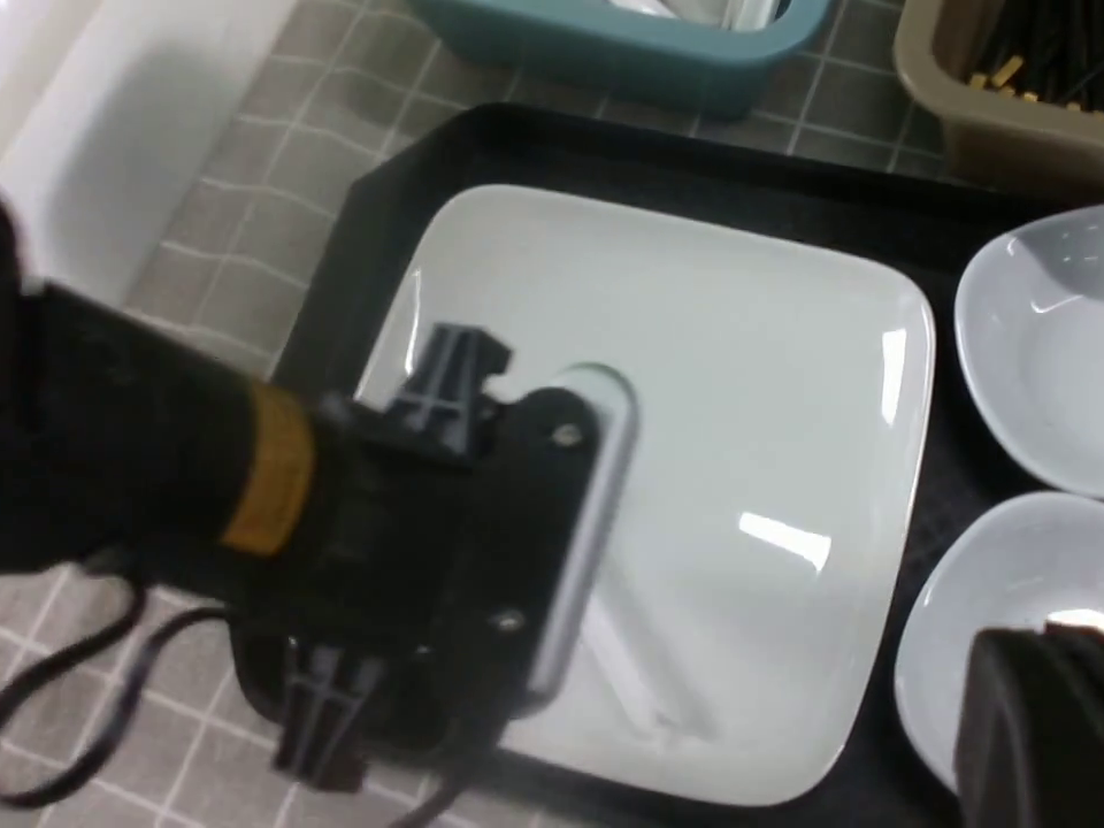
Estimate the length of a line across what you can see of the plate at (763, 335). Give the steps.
Physical size ≈ 24.0 cm
Opposite edges: (565, 767), (685, 220)
Apparent size = √((685 − 565)² + (767 − 220)²) = 560 px
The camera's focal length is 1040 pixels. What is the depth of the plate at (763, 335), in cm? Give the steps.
Depth = focal length × physical size ÷ apparent size = 1040 × 24.0 ÷ 560 = 44.6 cm
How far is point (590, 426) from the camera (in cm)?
24.5
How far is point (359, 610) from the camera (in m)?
0.22
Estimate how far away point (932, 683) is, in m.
0.39
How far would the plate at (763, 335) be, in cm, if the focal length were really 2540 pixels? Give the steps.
Depth = focal length × physical size ÷ apparent size = 2540 × 24.0 ÷ 560 = 108.9 cm
